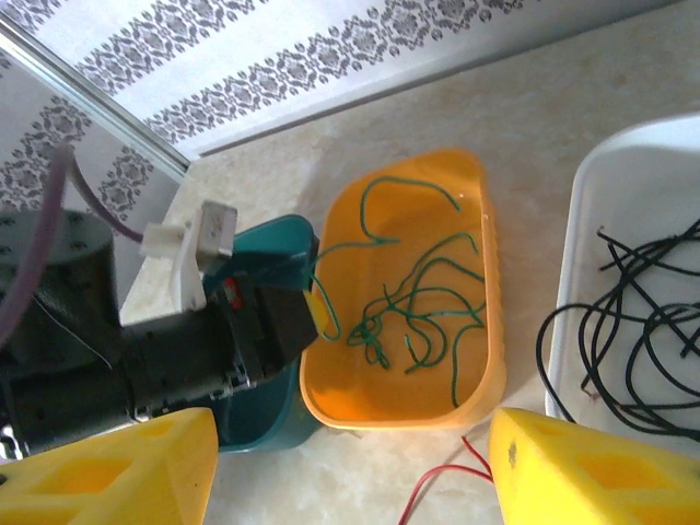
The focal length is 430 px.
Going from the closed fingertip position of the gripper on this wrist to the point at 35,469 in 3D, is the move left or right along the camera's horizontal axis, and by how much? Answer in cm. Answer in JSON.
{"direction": "left", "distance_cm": 4.8}

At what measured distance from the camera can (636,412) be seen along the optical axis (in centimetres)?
27.0

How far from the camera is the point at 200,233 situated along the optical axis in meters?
0.29

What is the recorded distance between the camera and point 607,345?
29.0 cm

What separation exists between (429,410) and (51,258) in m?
0.28

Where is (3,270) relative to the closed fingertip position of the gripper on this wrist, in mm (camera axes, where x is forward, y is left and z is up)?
(75, 138, 34)

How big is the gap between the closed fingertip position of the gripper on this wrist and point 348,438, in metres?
0.31

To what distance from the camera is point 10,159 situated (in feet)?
2.22

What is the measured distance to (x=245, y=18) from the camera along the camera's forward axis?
56.7 centimetres

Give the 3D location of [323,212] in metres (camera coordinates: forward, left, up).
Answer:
(0.548, 0.034, 0.069)

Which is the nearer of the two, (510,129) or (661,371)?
(661,371)

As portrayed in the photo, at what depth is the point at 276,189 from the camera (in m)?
0.64

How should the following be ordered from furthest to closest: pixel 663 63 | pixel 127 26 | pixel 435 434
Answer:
pixel 127 26 → pixel 663 63 → pixel 435 434

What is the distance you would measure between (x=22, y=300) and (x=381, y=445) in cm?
28.2

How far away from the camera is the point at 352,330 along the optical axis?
414 millimetres

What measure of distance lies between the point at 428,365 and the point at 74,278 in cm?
27.0

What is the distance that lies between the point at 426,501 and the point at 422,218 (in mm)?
259

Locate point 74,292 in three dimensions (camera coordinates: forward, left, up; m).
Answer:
(0.186, 0.120, -0.011)

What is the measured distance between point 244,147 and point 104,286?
0.61 meters

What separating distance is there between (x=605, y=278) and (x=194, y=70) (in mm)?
645

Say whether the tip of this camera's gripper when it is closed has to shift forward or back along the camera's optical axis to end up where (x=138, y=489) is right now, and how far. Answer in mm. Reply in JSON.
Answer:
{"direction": "back", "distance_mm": 32}

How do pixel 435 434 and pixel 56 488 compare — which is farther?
pixel 435 434

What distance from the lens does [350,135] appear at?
1.953ft

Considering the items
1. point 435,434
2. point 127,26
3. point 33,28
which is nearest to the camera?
point 435,434

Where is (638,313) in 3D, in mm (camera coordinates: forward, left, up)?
(297, -200, -32)

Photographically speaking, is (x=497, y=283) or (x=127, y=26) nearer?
(x=497, y=283)

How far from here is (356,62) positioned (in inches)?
23.07
